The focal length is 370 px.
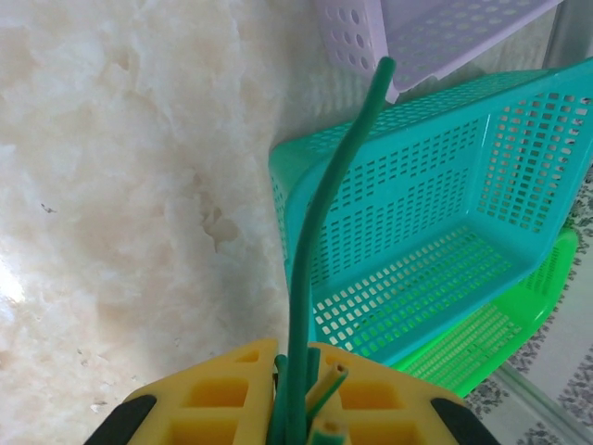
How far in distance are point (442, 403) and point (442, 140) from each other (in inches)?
15.15

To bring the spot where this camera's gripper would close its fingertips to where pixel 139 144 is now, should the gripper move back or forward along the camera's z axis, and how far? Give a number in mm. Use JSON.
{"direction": "forward", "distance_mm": 155}

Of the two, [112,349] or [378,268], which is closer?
[112,349]

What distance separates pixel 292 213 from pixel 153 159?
11.8 centimetres

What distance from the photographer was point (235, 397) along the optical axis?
0.236 feet

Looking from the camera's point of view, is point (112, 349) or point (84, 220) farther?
point (112, 349)

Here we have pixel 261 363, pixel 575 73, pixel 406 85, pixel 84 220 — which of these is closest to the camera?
pixel 261 363

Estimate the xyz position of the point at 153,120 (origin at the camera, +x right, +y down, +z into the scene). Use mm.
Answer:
(-92, -71, 245)

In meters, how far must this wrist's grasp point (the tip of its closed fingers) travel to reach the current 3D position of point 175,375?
0.033

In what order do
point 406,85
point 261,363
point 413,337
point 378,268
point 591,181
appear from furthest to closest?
point 591,181, point 378,268, point 413,337, point 406,85, point 261,363

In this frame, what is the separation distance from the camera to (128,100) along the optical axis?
231 mm

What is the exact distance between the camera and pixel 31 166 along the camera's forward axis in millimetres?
223

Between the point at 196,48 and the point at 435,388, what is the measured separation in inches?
9.42

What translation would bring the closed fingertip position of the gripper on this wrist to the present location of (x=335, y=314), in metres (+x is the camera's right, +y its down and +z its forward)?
(0.050, 0.065, 0.312)

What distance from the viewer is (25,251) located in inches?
9.68

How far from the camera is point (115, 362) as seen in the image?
1.091ft

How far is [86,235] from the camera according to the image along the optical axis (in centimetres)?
26.2

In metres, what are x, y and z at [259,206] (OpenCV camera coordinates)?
(-0.027, -0.017, 0.326)

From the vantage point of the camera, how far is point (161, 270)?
12.10 inches

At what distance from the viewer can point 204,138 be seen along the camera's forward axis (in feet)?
0.884

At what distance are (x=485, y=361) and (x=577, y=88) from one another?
1.531ft

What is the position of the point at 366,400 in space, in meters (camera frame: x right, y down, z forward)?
(0.015, 0.035, 0.073)

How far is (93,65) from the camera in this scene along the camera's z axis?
0.698 feet

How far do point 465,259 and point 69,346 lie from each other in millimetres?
436

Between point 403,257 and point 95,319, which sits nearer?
point 95,319

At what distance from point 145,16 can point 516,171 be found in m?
0.414

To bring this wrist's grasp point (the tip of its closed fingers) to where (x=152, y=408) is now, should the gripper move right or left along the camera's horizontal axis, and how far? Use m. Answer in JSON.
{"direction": "left", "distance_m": 0.024}
